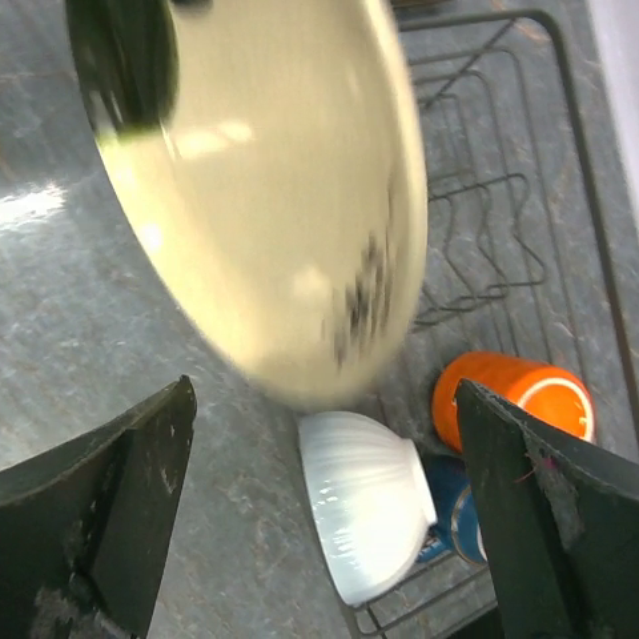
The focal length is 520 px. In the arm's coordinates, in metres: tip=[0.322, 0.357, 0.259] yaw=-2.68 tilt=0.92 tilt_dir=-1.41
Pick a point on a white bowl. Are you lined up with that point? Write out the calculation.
White bowl: at (365, 478)
Spot straight below the gripper: (325, 393)
Gap right in the image ≈ 0.073 m
Gap up in the image ≈ -0.067 m
Image right, in the arm's axes = (cos(yaw), sin(yaw)) = (cos(-2.68), sin(-2.68)) = (-0.895, -0.445)
Image up, in the arm's axes = (-sin(yaw), cos(yaw)) = (0.445, -0.895)
Move = gap right · image right + gap up · image up = 0.073 · (-0.895, -0.445) + (-0.067) · (0.445, -0.895) = (-0.095, 0.027) m
Target = tip + move = (0.322, 0.357) + (-0.095, 0.027) = (0.227, 0.384) m
Distance to move = √((-0.095)² + 0.027²) = 0.099 m
Lined up (within 0.02 m)? 0.099 ≥ 0.02, so no
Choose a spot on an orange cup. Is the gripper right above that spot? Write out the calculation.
Orange cup: at (539, 386)
Spot straight below the gripper: (325, 393)
Gap right in the image ≈ 0.204 m
Gap up in the image ≈ -0.023 m
Image right, in the arm's axes = (cos(yaw), sin(yaw)) = (cos(-2.68), sin(-2.68)) = (-0.895, -0.445)
Image up, in the arm's axes = (-sin(yaw), cos(yaw)) = (0.445, -0.895)
Move = gap right · image right + gap up · image up = 0.204 · (-0.895, -0.445) + (-0.023) · (0.445, -0.895) = (-0.193, -0.070) m
Target = tip + move = (0.322, 0.357) + (-0.193, -0.070) = (0.129, 0.287) m
Distance to move = √((-0.193)² + (-0.070)²) = 0.205 m
Lined up (within 0.02 m)? 0.205 ≥ 0.02, so no
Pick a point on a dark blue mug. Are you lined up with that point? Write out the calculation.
Dark blue mug: at (457, 533)
Spot straight below the gripper: (325, 393)
Gap right in the image ≈ 0.157 m
Gap up in the image ≈ -0.124 m
Image right, in the arm's axes = (cos(yaw), sin(yaw)) = (cos(-2.68), sin(-2.68)) = (-0.895, -0.445)
Image up, in the arm's axes = (-sin(yaw), cos(yaw)) = (0.445, -0.895)
Move = gap right · image right + gap up · image up = 0.157 · (-0.895, -0.445) + (-0.124) · (0.445, -0.895) = (-0.196, 0.041) m
Target = tip + move = (0.322, 0.357) + (-0.196, 0.041) = (0.126, 0.398) m
Distance to move = √((-0.196)² + 0.041²) = 0.200 m
Lined up (within 0.02 m)? 0.200 ≥ 0.02, so no
